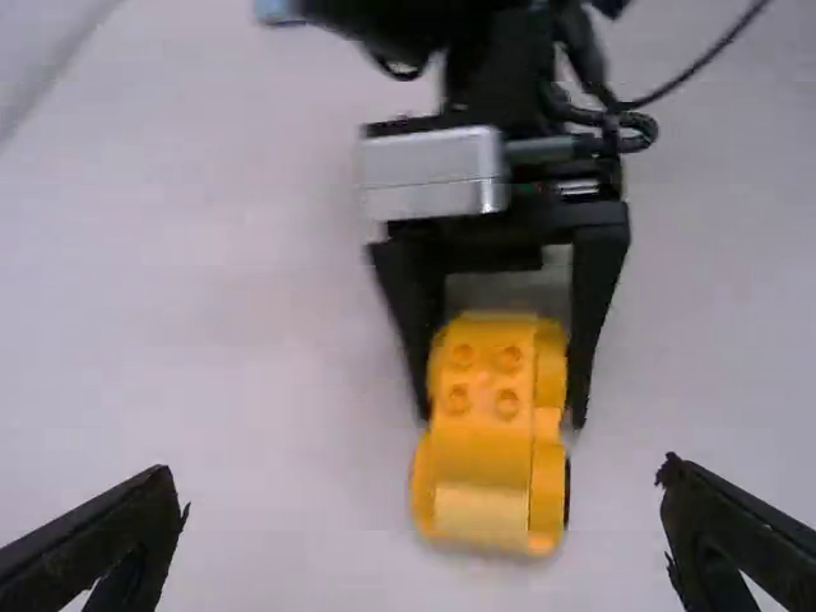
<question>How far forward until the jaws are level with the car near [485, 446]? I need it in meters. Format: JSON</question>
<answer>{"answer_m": 0.066}</answer>
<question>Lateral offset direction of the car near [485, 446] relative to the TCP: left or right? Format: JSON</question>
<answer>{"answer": "right"}</answer>
